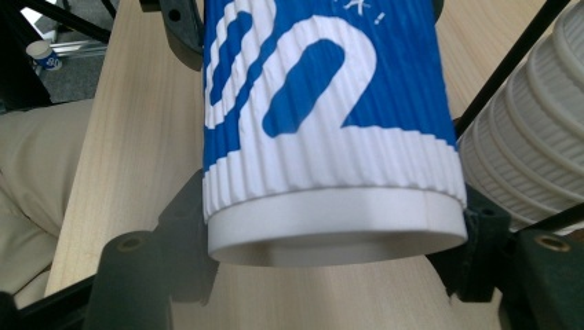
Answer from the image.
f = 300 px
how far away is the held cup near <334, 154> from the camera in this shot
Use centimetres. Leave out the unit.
5.5
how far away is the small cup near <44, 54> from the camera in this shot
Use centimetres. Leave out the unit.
113.8
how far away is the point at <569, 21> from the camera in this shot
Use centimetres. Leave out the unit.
11.2
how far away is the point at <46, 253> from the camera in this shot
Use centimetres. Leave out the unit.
27.6
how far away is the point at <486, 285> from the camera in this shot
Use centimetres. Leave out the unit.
7.2
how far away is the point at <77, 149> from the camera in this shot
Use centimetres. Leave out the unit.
30.8
